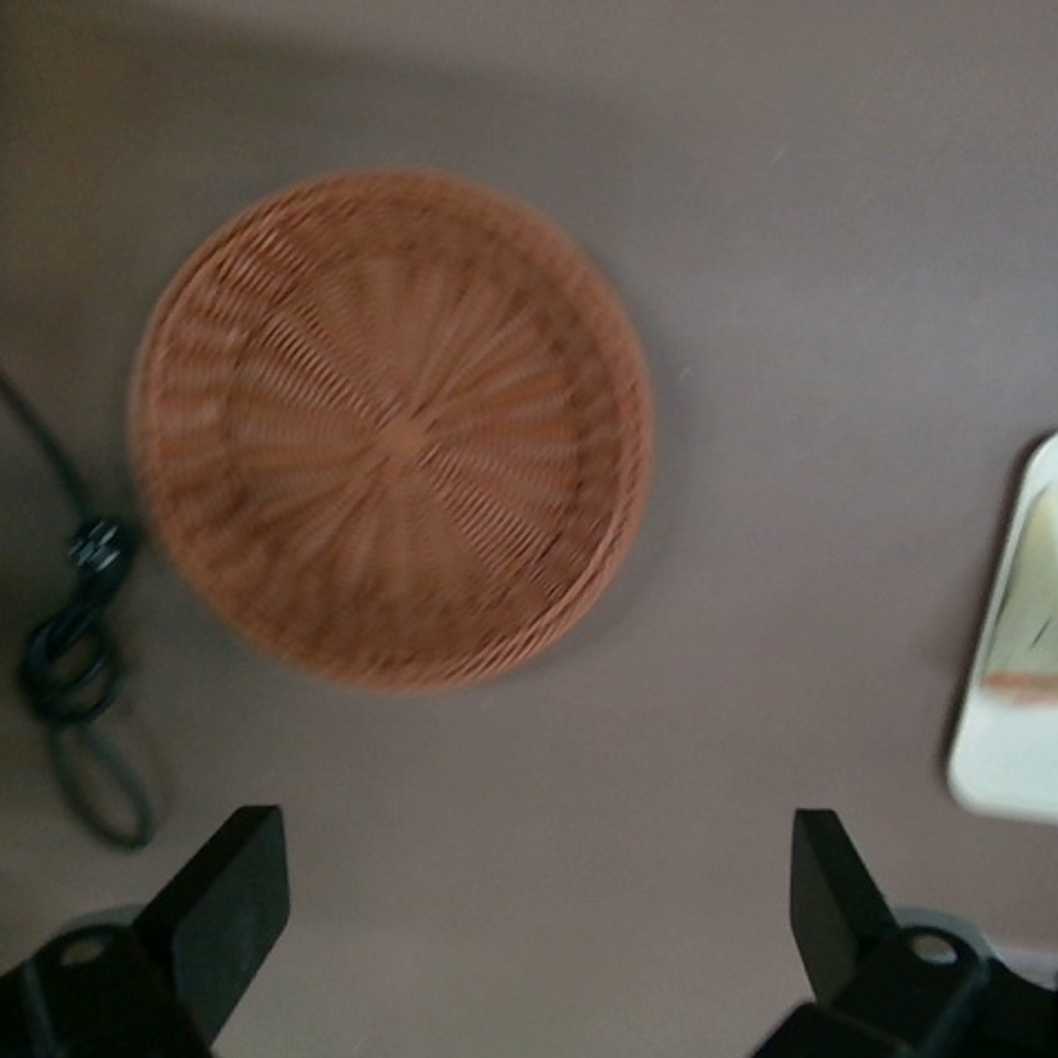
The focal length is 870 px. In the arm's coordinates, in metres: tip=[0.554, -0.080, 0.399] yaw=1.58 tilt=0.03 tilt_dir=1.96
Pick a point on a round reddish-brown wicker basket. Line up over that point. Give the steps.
Round reddish-brown wicker basket: pixel (393, 413)
Spot straight below the gripper: (568, 538)
Error right in the image ≈ -0.106 m
Error up in the image ≈ 0.078 m
Image right, in the arm's axes = (cos(yaw), sin(yaw)) = (cos(1.58), sin(1.58)) = (-0.009, 1.000)
Image up, in the arm's axes = (-sin(yaw), cos(yaw)) = (-1.000, -0.009)
Move = error right · image right + error up · image up = -0.106 · (-0.009, 1.000) + 0.078 · (-1.000, -0.009) = (-0.077, -0.107) m
Target = tip + move = (0.554, -0.080) + (-0.077, -0.107) = (0.477, -0.187) m
Distance to move = √((-0.077)² + (-0.107)²) = 0.132 m
Already lined up (within 0.02 m)? 0.132 ≥ 0.02, so no
